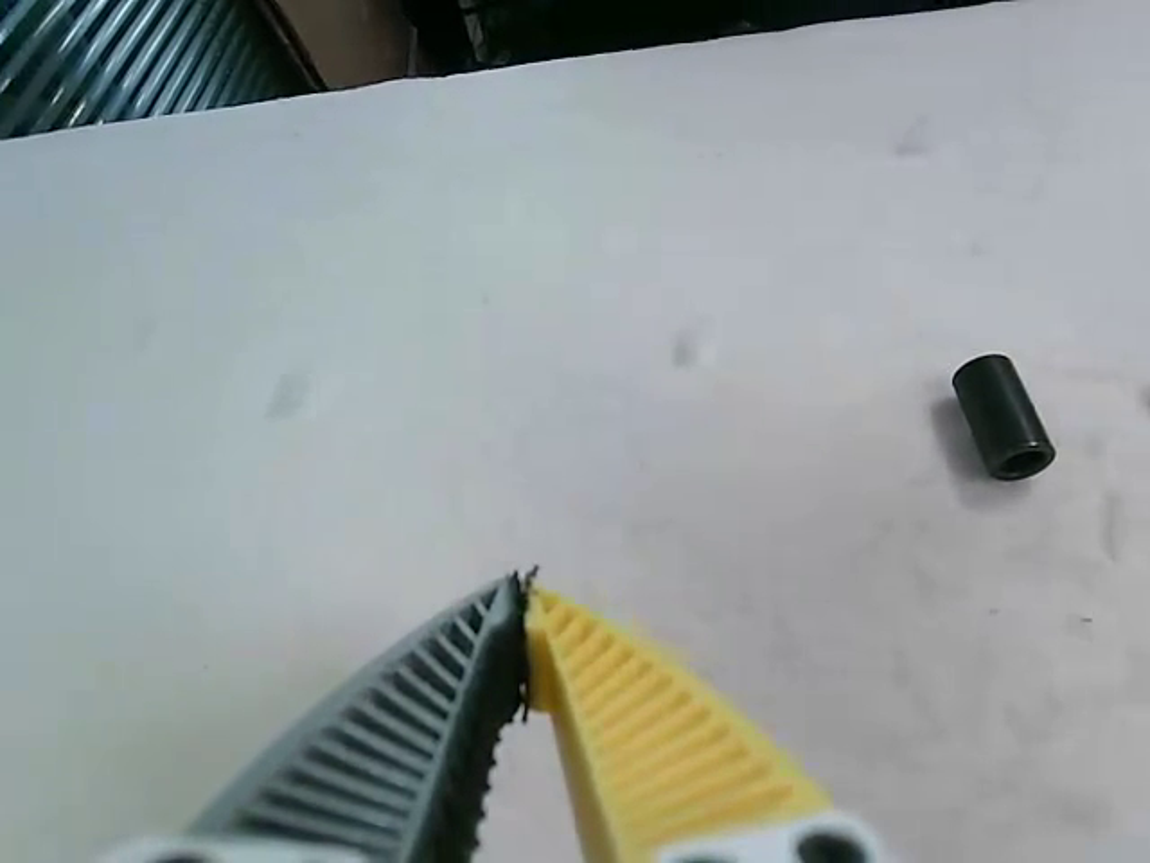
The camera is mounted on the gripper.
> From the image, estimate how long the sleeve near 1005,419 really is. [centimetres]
3.7
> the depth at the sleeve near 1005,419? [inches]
9.0
